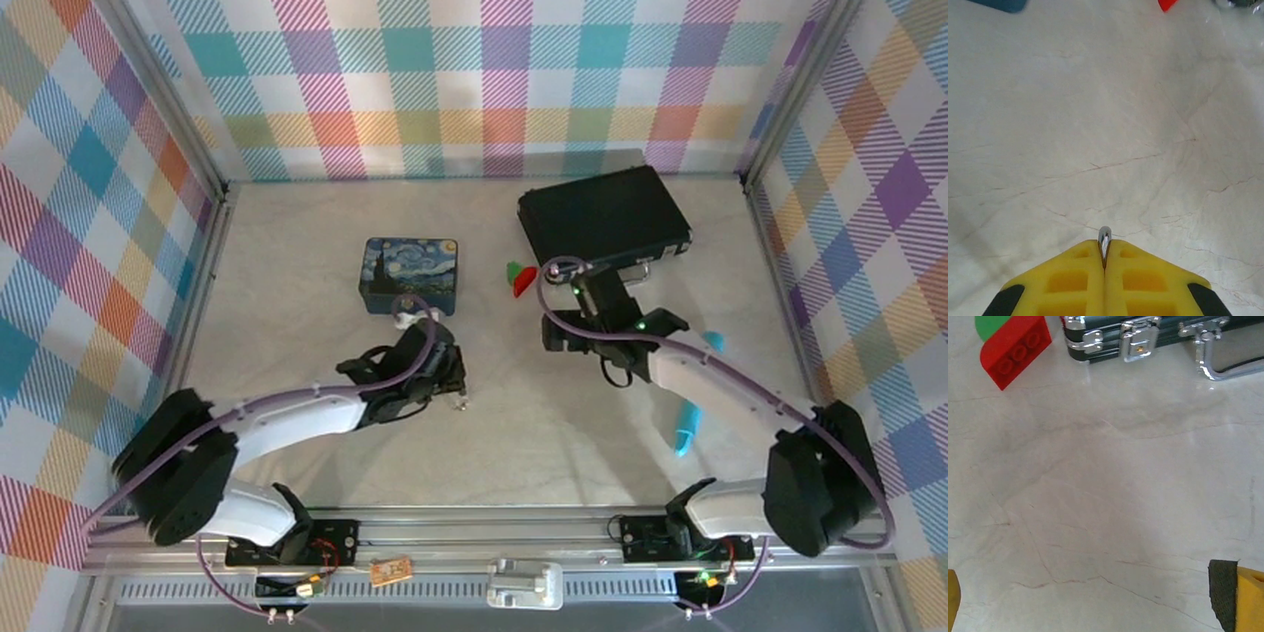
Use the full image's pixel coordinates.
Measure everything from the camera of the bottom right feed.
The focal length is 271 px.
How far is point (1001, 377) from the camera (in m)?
0.225
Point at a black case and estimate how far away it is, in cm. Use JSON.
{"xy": [1100, 330], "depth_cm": 18.3}
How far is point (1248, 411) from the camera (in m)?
0.213
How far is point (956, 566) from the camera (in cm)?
21.3
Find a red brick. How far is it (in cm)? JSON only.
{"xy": [1014, 347], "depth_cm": 21.1}
